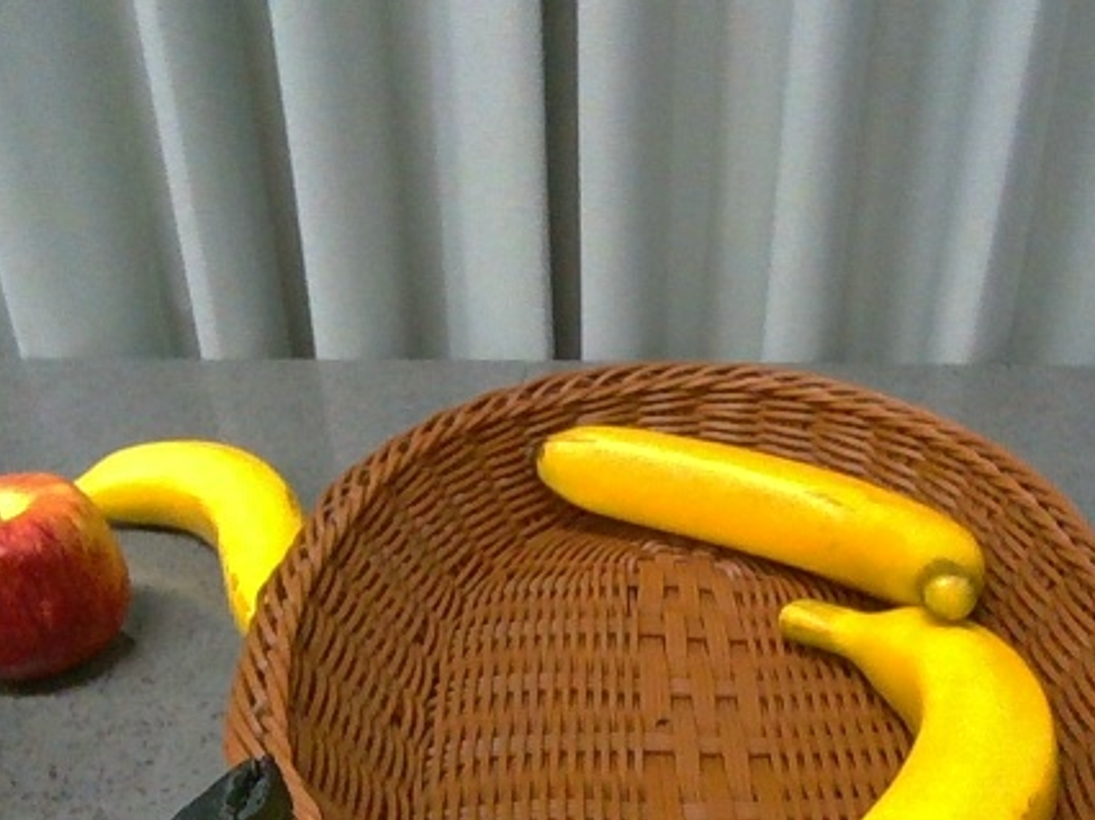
**Question:** To set a sponge in the opposite half of the image from the yellow banana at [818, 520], should the robot put it in the right or left half?
Options: right | left
**Answer:** left

**Question:** Which would a vertical shutter slit moving right-to-left across the frame expose last, the yellow banana or the apple?
Options: the apple | the yellow banana
**Answer:** the apple

